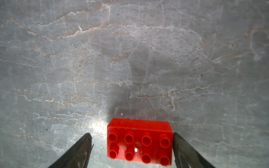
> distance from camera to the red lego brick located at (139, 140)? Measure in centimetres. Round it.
That's 9cm.
